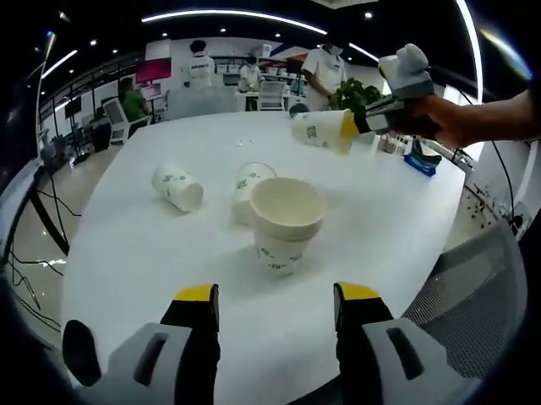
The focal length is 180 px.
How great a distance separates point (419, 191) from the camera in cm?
43.4

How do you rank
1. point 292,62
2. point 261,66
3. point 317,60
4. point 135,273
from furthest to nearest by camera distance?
point 261,66 → point 292,62 → point 317,60 → point 135,273

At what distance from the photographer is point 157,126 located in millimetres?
738

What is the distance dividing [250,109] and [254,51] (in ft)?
9.148

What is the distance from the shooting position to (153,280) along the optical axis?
17.6 cm

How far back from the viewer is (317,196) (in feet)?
0.586

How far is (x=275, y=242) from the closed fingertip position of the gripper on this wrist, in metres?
0.034

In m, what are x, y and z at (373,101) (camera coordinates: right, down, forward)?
(0.430, -0.440, 0.604)

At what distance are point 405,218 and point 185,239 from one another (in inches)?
17.07

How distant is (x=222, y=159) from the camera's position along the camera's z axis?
450 mm

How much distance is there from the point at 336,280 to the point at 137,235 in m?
0.309

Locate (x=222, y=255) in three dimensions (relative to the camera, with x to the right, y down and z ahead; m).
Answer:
(-0.070, 0.072, 0.227)

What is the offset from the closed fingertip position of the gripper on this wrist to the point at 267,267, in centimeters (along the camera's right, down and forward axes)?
(-0.7, 3.0, 8.7)

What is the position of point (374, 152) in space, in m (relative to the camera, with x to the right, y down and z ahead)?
(0.420, -0.211, 0.652)

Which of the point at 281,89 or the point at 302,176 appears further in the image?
the point at 281,89

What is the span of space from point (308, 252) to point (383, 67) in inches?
11.20

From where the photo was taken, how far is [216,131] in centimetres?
64.8

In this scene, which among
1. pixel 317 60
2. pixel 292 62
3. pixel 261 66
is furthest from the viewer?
pixel 261 66

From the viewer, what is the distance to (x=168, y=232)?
24.3cm

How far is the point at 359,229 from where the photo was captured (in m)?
0.288

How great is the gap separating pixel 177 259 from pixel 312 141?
10.66 inches

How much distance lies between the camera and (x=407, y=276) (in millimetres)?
208

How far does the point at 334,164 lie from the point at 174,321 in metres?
0.505

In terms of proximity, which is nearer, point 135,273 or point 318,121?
point 135,273

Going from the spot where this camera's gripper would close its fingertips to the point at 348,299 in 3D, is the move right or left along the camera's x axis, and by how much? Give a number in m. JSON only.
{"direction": "right", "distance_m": 0.043}

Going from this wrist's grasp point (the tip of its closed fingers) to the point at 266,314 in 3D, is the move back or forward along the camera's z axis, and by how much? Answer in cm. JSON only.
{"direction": "forward", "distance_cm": 4.6}

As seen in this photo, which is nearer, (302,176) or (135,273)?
(135,273)
